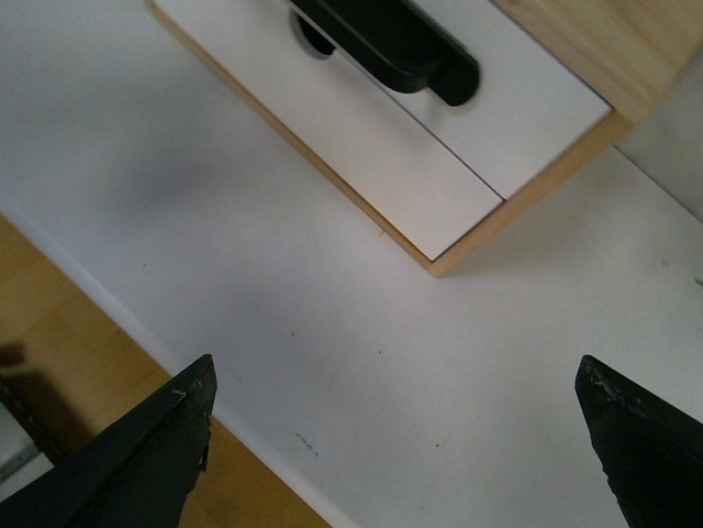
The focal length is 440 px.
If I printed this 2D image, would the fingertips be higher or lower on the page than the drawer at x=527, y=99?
lower
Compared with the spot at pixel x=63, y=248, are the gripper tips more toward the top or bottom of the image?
bottom
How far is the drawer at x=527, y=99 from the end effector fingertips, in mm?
approx. 166 mm
